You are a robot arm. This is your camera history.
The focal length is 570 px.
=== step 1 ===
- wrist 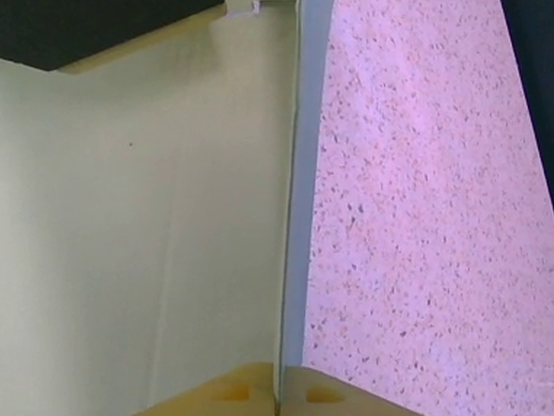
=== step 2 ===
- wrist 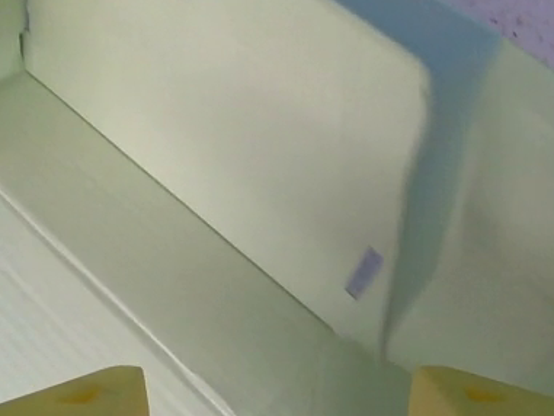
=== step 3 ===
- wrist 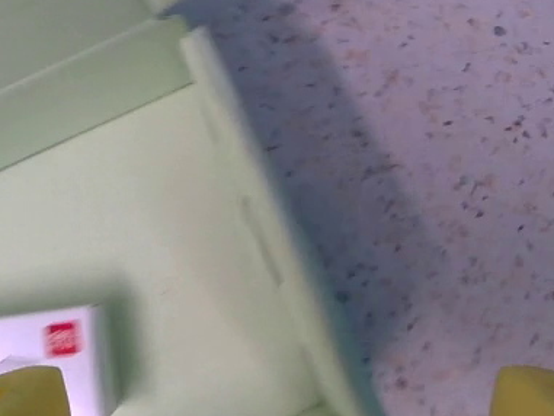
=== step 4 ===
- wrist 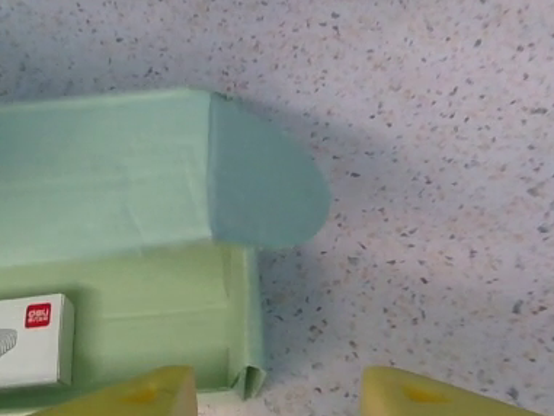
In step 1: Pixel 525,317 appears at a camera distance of 418 mm.
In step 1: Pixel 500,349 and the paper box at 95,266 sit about 327 mm from each other.
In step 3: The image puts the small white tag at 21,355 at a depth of 148 mm.
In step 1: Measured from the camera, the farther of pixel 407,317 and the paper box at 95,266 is pixel 407,317.
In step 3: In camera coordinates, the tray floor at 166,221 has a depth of 166 mm.
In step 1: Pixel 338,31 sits 287 mm from the camera.
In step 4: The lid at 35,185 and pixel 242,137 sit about 40 mm from each other.
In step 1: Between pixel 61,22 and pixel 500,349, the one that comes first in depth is pixel 61,22.
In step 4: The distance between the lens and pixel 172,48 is 278 mm.
